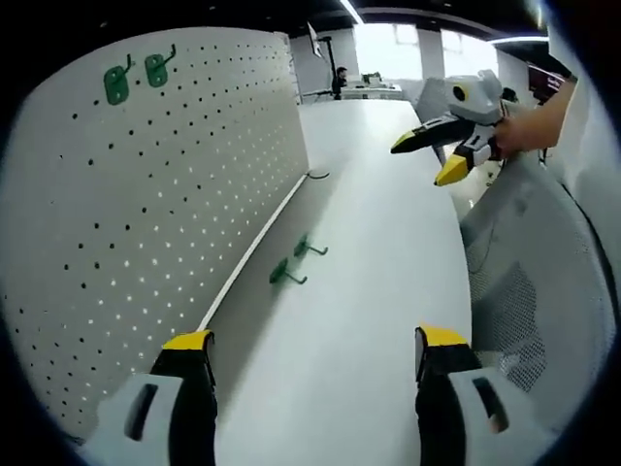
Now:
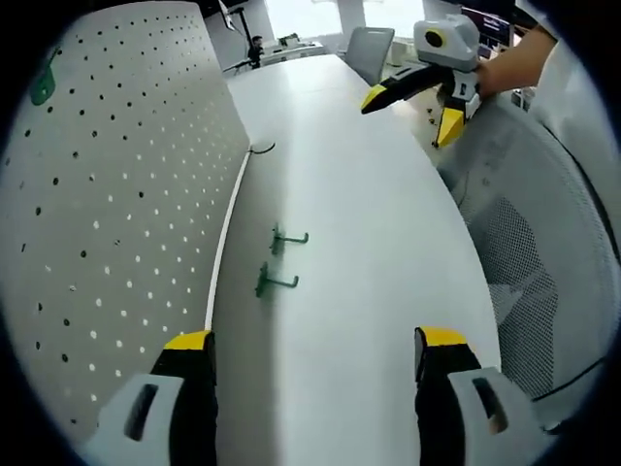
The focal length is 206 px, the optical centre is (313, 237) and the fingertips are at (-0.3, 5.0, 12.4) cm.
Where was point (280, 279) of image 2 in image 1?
[293, 275]
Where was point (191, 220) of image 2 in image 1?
[232, 220]
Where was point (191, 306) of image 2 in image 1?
[210, 282]
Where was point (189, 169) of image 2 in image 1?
[243, 180]
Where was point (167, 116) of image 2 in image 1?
[236, 133]
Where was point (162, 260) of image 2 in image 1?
[198, 240]
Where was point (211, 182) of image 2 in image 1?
[259, 195]
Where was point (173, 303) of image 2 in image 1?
[195, 273]
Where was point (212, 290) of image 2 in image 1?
[233, 277]
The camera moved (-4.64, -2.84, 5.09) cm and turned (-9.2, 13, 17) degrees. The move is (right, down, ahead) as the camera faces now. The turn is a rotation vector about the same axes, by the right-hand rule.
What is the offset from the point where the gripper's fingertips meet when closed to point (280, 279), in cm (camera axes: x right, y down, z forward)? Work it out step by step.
Same point in image 1: (293, 275)
Lens distortion: small
Without the rotation = (293, 275) rotated by (9.2, -13, -17) degrees = (253, 254)
Shift in x = 253 − 280 = -27 px
Pixels from centre = 253 − 313 = -60 px
Depth = (focal length × move right − pixels from centre × move ahead) / shift = (206 × (-4.64) − (-60) × 5.09) / (-27) = (-955.84 − (-305.4)) / (-27) = -650.44 / (-27) = 24.1 cm
Right of the camera = (x − centre x) × depth / focal length = (280 − 313) × 24.1 / 206 = -3.9 cm
Down from the camera = (y − centre y) × depth / focal length = (279 − 237) × 24.1 / 206 = 4.9 cm
Offset = (right, down, depth) − fingertips = (-3.9, 4.9, 24.1) − (-0.3, 5.0, 12.4) = (-3.6, -0.1, 11.7) cm
Would the fingertips close on that exact spot? no
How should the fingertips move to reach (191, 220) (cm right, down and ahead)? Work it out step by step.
Same point in image 1: (232, 220)
Lens distortion: too large to triangulate
Estimated depth ≈ 21.7 cm
Right of the camera ≈ -14.7 cm
Down from the camera ≈ -2.0 cm
Offset = (right, down, depth) − fingertips = (-14.7, -2.0, 21.7) − (-0.3, 5.0, 12.4) = (-14.4, -7.0, 9.3) cm
Would the fingertips close on that exact spot? no
